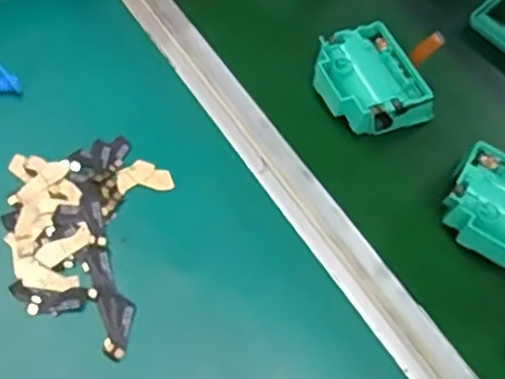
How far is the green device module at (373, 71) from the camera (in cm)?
49.2
